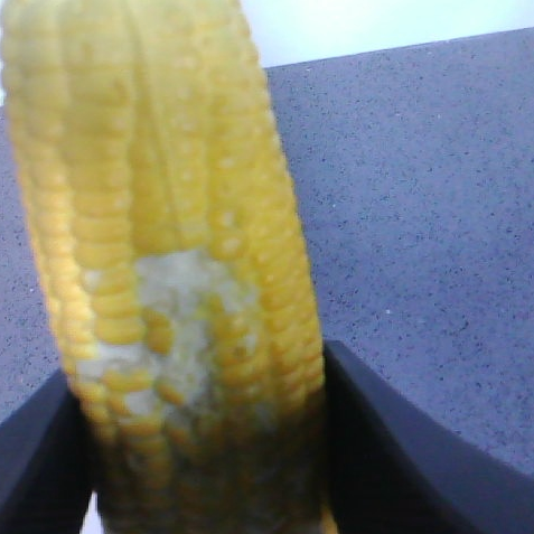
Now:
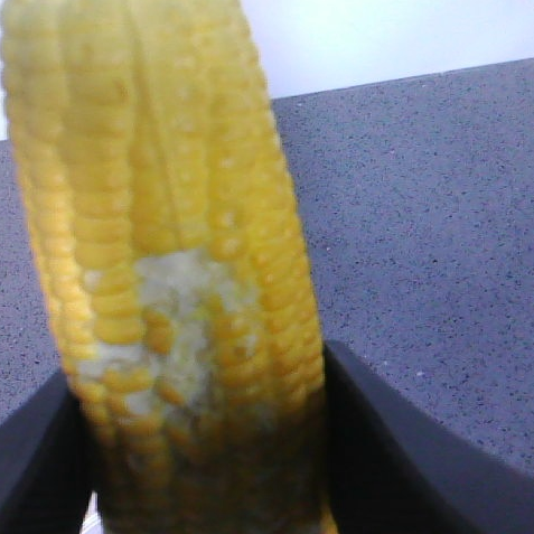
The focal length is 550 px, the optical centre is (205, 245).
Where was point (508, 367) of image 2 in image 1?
[506, 314]
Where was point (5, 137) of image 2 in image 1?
hidden
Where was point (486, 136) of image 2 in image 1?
[489, 99]
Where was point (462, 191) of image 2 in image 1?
[465, 152]
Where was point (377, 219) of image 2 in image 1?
[382, 178]
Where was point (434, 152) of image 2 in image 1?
[438, 115]
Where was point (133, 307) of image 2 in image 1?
moved
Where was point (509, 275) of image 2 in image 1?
[509, 230]
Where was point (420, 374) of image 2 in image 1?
[421, 320]
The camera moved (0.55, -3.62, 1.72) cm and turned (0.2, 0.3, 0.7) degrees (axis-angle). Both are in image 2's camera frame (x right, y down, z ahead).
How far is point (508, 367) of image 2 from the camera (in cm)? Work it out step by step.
In image 1: (506, 314)
Lens distortion: small
Without the rotation = (506, 314) rotated by (-0.2, -0.3, -0.7) degrees = (503, 312)
Disparity in y = 312 - 367 = -55 px
Pixels from centre = 312 - 245 = 67 px
Depth = (focal length * move down - pixels from centre * move ahead) / disparity = (550 * (-3.62) - 67 * 1.72) / (-55) = (-1991 - 115.24) / (-55) = -2106.24 / (-55) = 38.3 cm
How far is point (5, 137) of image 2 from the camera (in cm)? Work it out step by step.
In image 1: hidden, so can't triangulate
Depth by eye: about 54.6 cm
